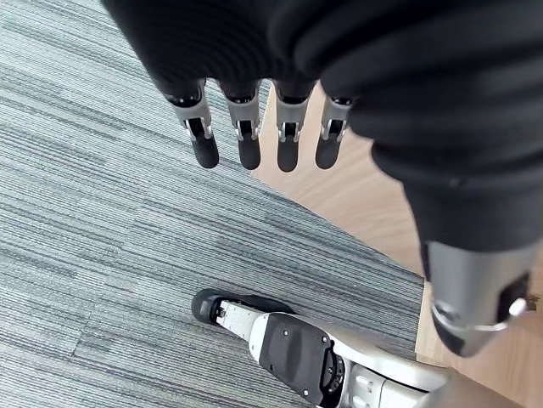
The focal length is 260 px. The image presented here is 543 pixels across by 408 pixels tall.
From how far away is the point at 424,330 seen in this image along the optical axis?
1.680ft

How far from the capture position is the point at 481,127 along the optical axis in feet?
0.138

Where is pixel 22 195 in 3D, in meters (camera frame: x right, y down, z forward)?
(-0.448, -0.026, 0.448)

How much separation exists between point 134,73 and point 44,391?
0.585 m

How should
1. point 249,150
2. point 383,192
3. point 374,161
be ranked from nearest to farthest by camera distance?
point 374,161, point 249,150, point 383,192

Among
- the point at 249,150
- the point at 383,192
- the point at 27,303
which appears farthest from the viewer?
the point at 27,303

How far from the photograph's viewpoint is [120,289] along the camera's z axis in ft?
1.472

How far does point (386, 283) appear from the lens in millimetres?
545

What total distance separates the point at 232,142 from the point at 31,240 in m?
0.393

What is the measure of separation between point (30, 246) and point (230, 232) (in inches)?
13.09

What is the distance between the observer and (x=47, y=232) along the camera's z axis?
0.445 metres

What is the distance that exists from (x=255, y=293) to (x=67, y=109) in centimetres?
50.0

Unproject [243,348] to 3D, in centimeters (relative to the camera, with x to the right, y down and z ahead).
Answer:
(-6.6, 24.6, 46.3)

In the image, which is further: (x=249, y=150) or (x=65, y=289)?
(x=65, y=289)

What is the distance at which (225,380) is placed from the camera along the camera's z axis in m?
0.447

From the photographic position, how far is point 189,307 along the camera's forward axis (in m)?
0.462

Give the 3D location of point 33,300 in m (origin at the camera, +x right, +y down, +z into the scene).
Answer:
(-0.405, 0.147, 0.422)

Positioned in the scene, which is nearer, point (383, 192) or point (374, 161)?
point (374, 161)

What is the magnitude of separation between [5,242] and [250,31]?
1.949 feet

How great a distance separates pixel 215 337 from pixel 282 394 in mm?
158

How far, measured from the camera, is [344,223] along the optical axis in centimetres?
45.9

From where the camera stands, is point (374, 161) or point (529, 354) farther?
point (529, 354)

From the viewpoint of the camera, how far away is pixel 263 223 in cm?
52.1
